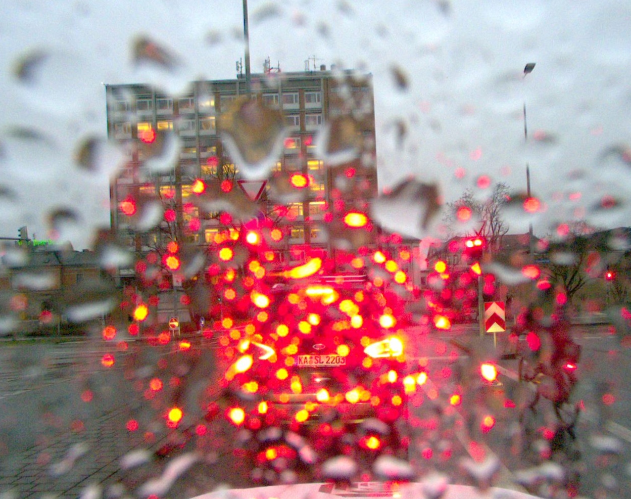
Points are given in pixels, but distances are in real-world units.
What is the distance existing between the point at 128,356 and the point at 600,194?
25.5 meters

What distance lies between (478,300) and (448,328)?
105cm

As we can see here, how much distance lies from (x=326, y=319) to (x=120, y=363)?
86.3 ft

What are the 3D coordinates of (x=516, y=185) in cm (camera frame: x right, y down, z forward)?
(623, -193, 1491)

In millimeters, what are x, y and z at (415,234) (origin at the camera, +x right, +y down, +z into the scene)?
(3303, -443, 15843)

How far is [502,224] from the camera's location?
49.3 feet

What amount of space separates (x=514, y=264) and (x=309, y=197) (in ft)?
22.3

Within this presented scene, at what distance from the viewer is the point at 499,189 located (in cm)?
1502

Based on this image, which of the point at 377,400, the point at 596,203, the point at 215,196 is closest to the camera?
the point at 377,400

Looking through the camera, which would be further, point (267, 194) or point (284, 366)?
point (267, 194)

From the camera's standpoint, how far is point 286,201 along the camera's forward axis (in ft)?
43.1

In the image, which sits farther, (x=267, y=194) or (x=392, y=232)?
(x=392, y=232)

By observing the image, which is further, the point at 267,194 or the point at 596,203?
the point at 267,194

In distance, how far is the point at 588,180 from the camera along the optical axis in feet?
36.9

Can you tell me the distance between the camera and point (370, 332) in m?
4.79

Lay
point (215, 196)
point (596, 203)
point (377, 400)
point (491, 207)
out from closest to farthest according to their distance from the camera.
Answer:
1. point (377, 400)
2. point (596, 203)
3. point (215, 196)
4. point (491, 207)

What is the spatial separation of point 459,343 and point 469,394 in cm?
129

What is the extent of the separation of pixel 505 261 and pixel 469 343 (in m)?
2.26

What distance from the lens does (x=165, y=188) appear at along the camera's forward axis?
41.5ft

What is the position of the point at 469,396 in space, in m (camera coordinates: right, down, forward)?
(3.90, 3.64, 11.78)

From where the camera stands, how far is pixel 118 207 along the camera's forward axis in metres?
82.0

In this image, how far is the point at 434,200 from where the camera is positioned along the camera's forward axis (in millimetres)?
15633

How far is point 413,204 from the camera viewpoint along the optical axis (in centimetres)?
1571
